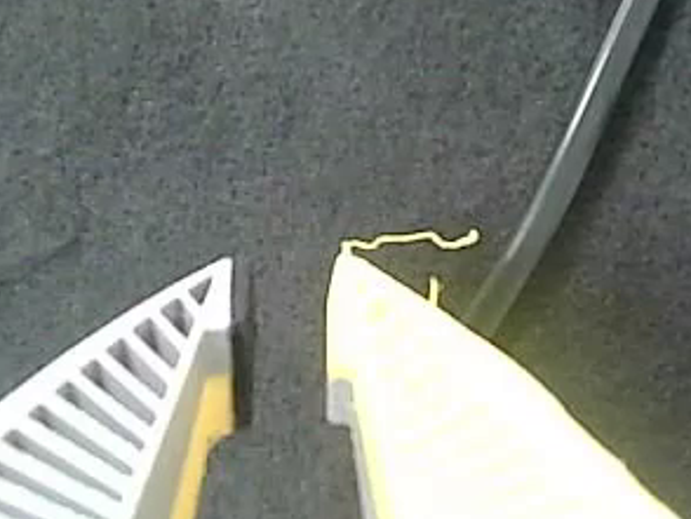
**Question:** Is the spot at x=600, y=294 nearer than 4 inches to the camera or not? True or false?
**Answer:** False.

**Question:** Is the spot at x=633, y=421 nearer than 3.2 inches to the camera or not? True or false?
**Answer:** False.

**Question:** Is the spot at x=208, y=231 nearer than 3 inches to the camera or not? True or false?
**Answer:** False.

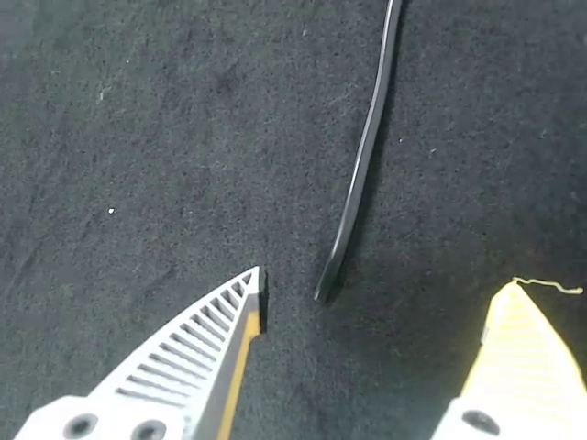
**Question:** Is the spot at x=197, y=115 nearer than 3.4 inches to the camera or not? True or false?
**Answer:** False.

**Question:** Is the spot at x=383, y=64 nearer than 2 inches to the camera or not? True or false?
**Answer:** False.

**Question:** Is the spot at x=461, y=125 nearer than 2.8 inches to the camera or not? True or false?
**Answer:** False.

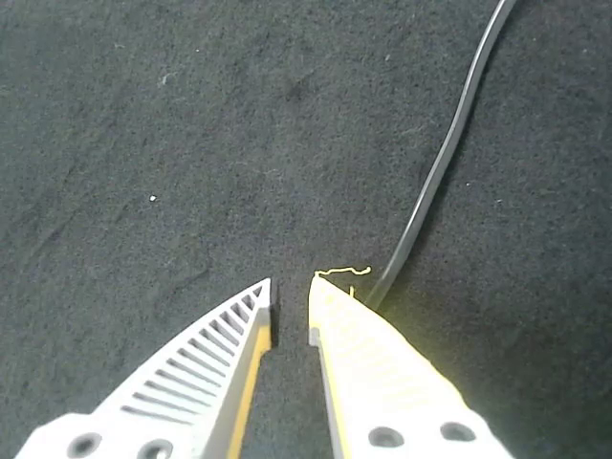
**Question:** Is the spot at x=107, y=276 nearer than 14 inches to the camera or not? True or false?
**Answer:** True.

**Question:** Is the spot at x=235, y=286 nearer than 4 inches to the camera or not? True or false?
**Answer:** False.

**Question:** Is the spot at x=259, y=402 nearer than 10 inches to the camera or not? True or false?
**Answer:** True.

